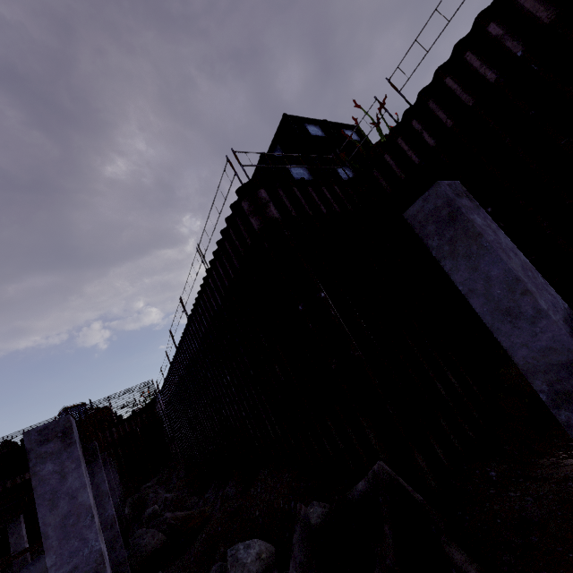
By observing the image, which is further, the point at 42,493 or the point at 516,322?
the point at 42,493

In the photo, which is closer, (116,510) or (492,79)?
(492,79)

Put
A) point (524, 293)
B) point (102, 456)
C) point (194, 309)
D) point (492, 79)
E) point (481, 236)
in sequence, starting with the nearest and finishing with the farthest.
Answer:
point (524, 293) → point (481, 236) → point (492, 79) → point (194, 309) → point (102, 456)

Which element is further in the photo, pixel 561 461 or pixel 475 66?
pixel 475 66

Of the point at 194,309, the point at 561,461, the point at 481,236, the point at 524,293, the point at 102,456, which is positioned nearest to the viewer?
the point at 524,293

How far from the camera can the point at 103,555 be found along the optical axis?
420 cm

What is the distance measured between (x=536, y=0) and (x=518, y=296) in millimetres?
5813

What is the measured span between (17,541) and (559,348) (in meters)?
26.7

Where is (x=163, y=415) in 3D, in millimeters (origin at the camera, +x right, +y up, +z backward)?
(-10715, -11261, -24938)

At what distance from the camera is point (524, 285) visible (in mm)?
3131

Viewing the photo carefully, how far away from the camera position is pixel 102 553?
4203 mm

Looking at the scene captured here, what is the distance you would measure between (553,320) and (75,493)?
22.3 ft

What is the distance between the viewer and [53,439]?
15.1 feet

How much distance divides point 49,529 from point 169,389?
16756mm

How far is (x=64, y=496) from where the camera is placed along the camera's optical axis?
4.34 meters

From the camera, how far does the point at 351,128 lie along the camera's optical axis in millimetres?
14352

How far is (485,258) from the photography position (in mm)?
3361

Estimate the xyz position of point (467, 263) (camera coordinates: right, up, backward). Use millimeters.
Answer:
(2231, 281, -3525)

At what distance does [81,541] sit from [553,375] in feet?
21.6

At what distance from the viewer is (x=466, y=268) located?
3.55 m

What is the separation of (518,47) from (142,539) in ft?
52.7

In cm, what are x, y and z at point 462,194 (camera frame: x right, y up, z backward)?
(229, 119, -372)

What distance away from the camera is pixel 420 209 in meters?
3.83
